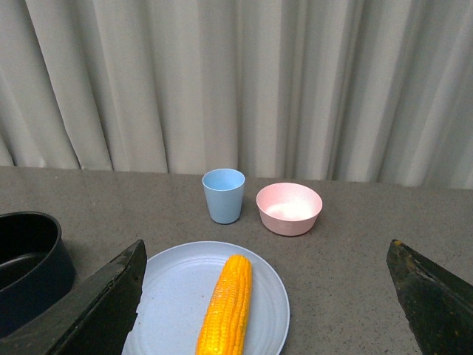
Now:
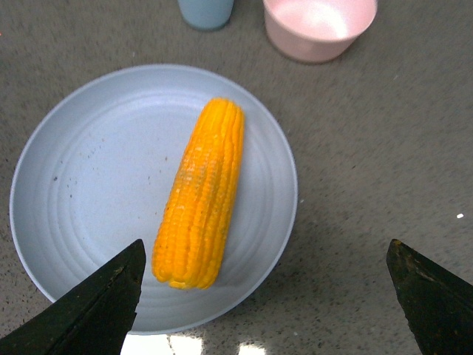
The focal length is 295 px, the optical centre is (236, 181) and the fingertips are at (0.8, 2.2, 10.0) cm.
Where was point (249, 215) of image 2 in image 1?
[260, 330]
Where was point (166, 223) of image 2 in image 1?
[205, 324]
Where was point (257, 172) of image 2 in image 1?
[263, 301]
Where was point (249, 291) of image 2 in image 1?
out of view
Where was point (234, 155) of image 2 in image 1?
[246, 284]
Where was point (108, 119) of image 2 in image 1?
[166, 275]
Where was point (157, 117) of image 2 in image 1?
[197, 272]
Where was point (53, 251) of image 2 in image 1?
out of view
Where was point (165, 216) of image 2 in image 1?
[204, 320]
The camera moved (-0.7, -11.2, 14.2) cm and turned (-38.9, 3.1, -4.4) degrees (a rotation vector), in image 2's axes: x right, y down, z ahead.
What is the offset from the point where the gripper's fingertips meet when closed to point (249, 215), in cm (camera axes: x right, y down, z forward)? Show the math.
Same point in image 1: (260, 330)
Lens distortion: small
Without the rotation = (260, 330) rotated by (38.9, -3.1, 4.4) degrees = (239, 118)
Shift in y = 118 - 215 = -97 px
Pixels from centre = 118 - 181 = -63 px
Depth = (focal length * move down - pixels from centre * move ahead) / shift = (295 * (-11.2) - (-63) * 14.2) / (-97) = (-3304 - (-894.6)) / (-97) = -2409.4 / (-97) = 24.8 cm
Right of the camera = (x - centre x) * depth / focal length = (249 - 236) * 24.8 / 295 = 1.1 cm
Down from the camera = (y - centre y) * depth / focal length = (215 - 181) * 24.8 / 295 = 2.9 cm
From the fingertips = (right, down, depth) - fingertips = (1.1, 2.9, 24.8) - (0.8, 2.2, 10.0) = (0.3, 0.7, 14.8) cm
If I closed now, would that point be between the fingertips? no
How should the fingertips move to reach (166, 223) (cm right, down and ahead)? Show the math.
Same point in image 1: (205, 324)
Lens distortion: small
Without the rotation = (205, 324) rotated by (38.9, -3.1, 4.4) degrees = (189, 110)
Shift in y = 110 - 223 = -113 px
Pixels from centre = 110 - 181 = -71 px
Depth = (focal length * move down - pixels from centre * move ahead) / shift = (295 * (-11.2) - (-71) * 14.2) / (-113) = (-3304 - (-1008.2)) / (-113) = -2295.8 / (-113) = 20.3 cm
Right of the camera = (x - centre x) * depth / focal length = (166 - 236) * 20.3 / 295 = -4.8 cm
Down from the camera = (y - centre y) * depth / focal length = (223 - 181) * 20.3 / 295 = 2.9 cm
From the fingertips = (right, down, depth) - fingertips = (-4.8, 2.9, 20.3) - (0.8, 2.2, 10.0) = (-5.6, 0.7, 10.3) cm
If I closed now, would that point be between the fingertips? no
